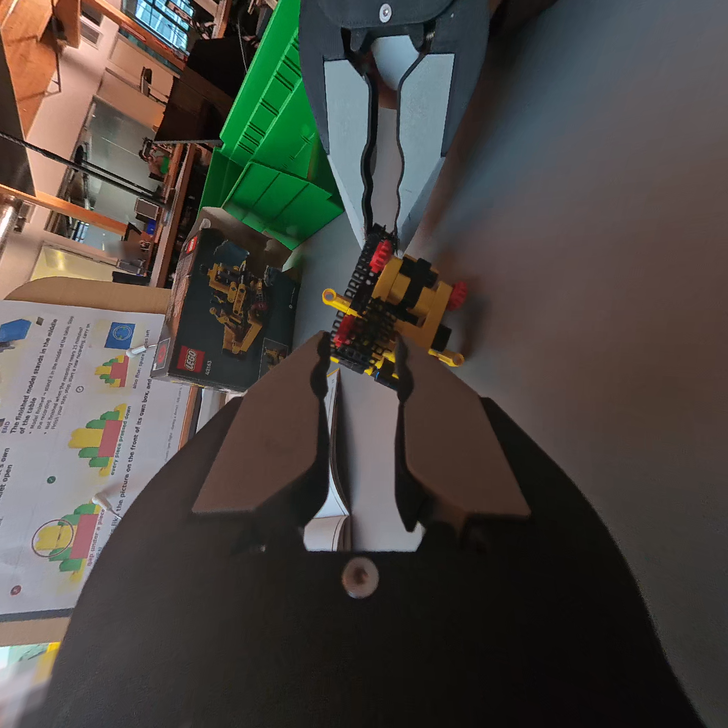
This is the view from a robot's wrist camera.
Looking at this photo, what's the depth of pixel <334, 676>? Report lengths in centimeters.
approx. 4.0 centimeters
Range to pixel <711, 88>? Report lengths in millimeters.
approx. 119 millimeters
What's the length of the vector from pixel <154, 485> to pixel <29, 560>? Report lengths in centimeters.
approx. 34.4 centimeters
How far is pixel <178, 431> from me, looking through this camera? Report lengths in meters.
approx. 0.321 meters
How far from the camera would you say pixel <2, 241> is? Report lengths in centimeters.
approx. 456.2 centimeters
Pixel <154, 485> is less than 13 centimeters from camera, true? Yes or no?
yes
